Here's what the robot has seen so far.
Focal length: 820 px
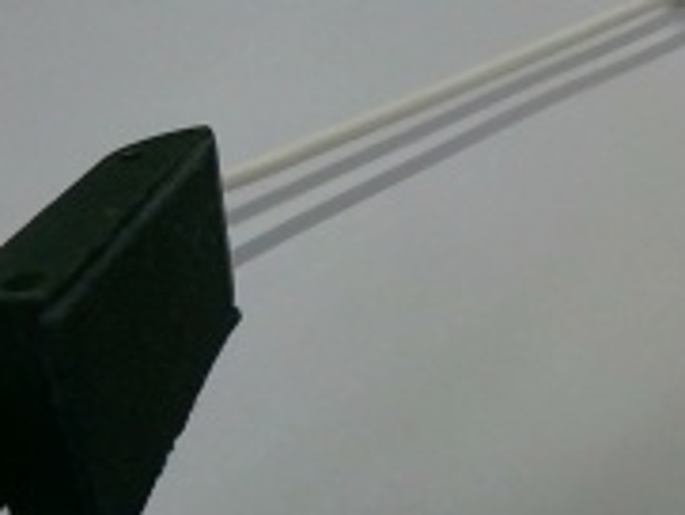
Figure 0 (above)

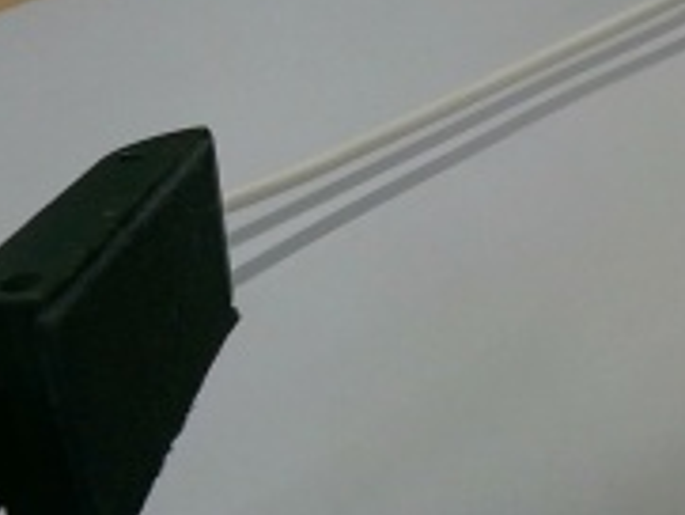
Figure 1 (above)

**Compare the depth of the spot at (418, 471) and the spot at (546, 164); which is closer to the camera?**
the spot at (418, 471)

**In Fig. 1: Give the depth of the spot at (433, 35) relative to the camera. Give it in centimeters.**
approx. 36.2 cm

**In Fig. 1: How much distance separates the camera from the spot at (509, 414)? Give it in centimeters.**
approx. 21.4 cm

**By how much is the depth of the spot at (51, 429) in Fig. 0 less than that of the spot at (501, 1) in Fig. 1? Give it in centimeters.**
29.4 cm

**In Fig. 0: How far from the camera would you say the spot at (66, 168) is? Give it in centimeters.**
approx. 31.6 cm

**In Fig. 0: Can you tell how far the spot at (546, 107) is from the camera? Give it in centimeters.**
approx. 29.1 cm

